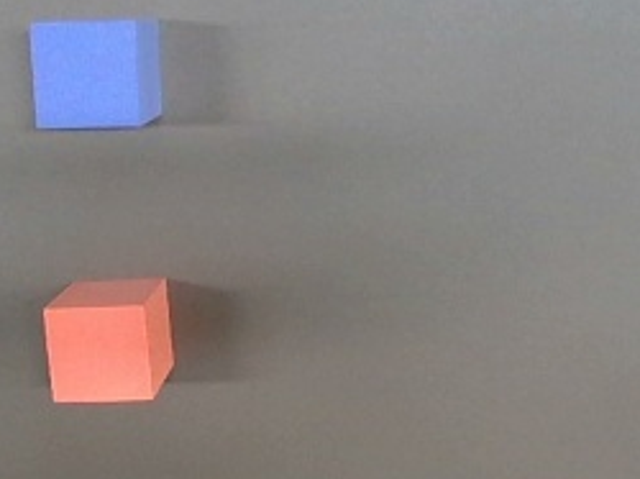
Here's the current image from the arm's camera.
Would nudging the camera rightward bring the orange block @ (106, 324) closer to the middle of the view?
no
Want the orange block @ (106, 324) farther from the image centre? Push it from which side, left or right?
right
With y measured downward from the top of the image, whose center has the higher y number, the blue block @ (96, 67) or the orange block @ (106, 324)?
the orange block
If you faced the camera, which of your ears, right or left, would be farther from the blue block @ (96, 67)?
left
